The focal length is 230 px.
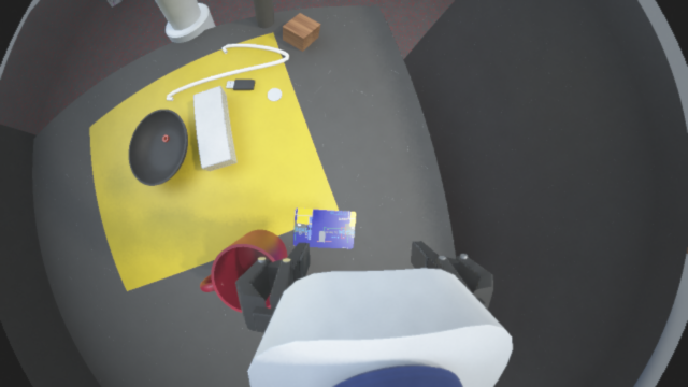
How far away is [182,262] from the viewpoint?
271 millimetres

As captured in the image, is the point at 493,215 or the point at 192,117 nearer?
the point at 192,117

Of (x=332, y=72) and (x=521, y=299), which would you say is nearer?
(x=332, y=72)

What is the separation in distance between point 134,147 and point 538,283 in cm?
78.8

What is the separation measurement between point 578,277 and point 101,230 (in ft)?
2.834

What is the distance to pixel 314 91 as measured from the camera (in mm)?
320

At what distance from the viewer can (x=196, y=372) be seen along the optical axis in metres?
0.260

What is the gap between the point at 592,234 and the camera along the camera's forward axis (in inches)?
8.27

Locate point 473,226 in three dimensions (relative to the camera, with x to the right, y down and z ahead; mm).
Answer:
(348, 88, 540)

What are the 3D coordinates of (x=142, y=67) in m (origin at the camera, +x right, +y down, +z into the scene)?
(-0.370, -0.232, 0.254)

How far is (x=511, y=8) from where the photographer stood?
232 millimetres

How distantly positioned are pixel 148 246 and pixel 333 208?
12.00 inches

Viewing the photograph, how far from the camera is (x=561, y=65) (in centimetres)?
19.9

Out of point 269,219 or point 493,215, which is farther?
point 493,215

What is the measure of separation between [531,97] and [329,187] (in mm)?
392

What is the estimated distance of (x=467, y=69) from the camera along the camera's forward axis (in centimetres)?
41.0

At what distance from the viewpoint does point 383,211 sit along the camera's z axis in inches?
13.23
